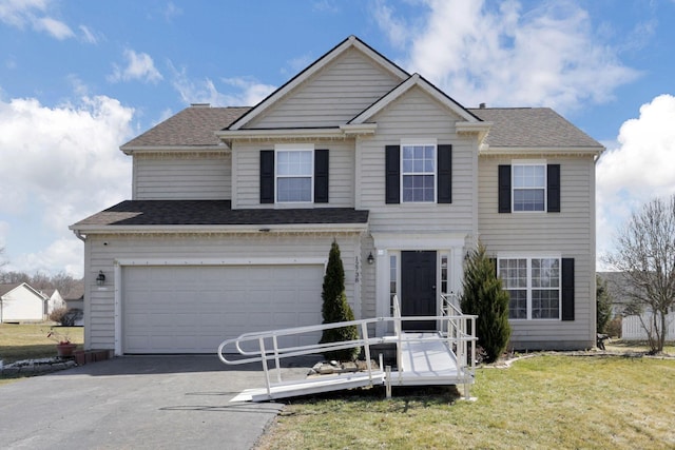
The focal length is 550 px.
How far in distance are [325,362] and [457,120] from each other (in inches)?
267

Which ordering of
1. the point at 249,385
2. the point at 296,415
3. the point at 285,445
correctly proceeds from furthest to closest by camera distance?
the point at 249,385 > the point at 296,415 > the point at 285,445

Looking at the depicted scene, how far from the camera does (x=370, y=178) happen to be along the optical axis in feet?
46.0

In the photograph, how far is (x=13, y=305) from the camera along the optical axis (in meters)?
68.1

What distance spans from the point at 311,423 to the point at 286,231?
656 cm

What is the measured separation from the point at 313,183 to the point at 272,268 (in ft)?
8.19

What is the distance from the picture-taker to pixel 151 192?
16188 mm

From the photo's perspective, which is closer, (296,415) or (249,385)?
(296,415)

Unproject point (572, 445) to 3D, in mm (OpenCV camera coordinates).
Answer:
(2897, 2721, 6805)

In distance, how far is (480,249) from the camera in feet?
40.8

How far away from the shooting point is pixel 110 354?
13.5 metres

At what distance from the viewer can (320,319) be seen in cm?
1341

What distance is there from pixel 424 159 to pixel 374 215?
1.90 m

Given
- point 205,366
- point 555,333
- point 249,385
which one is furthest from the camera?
point 555,333

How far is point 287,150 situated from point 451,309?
6026mm

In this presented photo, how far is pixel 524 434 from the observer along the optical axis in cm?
699

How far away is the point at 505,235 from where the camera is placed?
1530 cm

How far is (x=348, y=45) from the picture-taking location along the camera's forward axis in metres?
14.7

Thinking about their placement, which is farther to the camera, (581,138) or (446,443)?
(581,138)

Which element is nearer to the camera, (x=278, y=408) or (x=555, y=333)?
(x=278, y=408)

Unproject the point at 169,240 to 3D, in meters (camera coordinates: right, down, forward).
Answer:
(-4.16, 0.39, 13.63)

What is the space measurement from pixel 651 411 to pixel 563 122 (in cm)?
1047

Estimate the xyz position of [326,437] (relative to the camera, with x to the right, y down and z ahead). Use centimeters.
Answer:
(-13, 256, 662)
